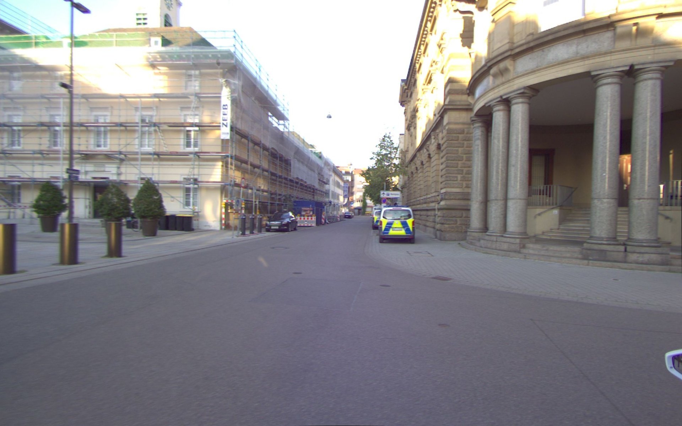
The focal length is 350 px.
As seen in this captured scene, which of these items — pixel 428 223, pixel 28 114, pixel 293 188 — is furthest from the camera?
pixel 293 188

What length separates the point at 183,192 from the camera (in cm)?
2616

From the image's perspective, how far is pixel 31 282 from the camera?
20.8 ft

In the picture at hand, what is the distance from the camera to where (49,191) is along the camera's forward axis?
65.0ft

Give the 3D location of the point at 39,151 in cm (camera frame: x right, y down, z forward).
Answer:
(-2249, -455, 2586)

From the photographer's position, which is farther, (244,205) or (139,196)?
(244,205)

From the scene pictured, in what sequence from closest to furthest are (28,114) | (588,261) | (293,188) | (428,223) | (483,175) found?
(588,261) → (483,175) → (428,223) → (28,114) → (293,188)

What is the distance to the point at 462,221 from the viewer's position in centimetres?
1983

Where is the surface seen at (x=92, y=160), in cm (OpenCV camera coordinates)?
(-1883, -393, 2625)

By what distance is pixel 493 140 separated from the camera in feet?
46.0

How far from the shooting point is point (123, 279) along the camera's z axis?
22.5 feet

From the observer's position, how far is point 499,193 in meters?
14.0

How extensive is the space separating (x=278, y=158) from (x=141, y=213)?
23.9 meters

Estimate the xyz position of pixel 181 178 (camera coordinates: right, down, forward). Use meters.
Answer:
(-11.58, -2.55, 24.94)

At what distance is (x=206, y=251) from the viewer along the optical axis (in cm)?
1196

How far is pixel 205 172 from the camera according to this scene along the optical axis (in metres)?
25.7

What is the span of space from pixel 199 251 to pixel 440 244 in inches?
413

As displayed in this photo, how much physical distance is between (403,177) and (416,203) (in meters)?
14.4

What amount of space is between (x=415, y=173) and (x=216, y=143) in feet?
65.7

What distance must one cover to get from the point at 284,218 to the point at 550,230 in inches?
669

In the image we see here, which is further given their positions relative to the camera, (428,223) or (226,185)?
(226,185)

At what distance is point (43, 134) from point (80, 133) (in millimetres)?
2961
